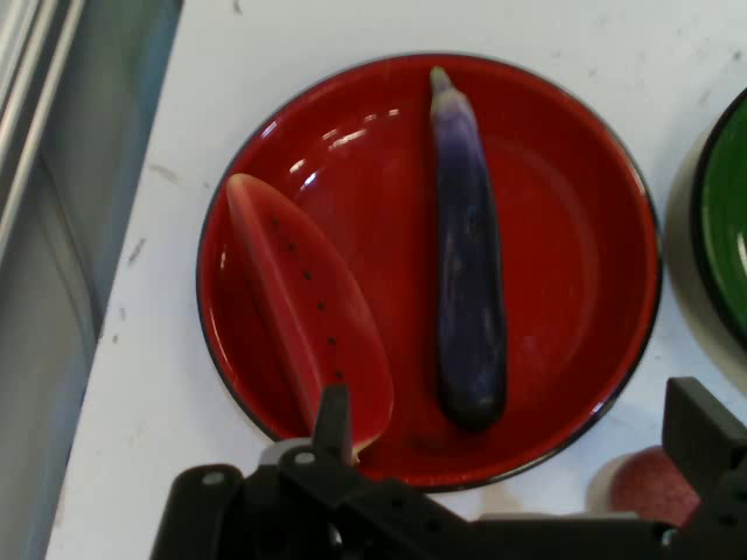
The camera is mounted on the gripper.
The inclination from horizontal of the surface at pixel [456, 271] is 11 deg.
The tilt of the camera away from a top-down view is 21 deg.
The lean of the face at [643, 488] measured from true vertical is 43 deg.
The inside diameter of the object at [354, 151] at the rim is 9.1 inches.
